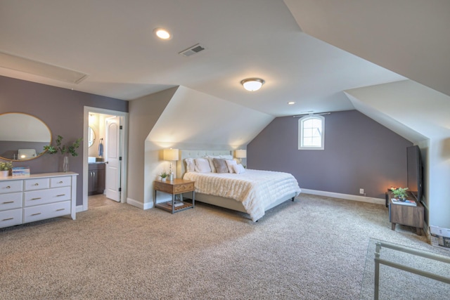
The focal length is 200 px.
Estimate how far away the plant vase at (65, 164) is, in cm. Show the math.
Endpoints: (65, 155), (65, 172)
Real size ≈ 31.3 cm
Size in pixels = 172 − 155 = 17 px
Distance = focal length × real size / size in pixels = 200 × 31.3 / 17 = 368.2 cm
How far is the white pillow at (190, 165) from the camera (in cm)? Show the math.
Endpoints: (189, 157), (189, 171)
Real size ≈ 33.7 cm
Size in pixels = 171 − 157 = 14 px
Distance = focal length × real size / size in pixels = 200 × 33.7 / 14 = 481.4 cm
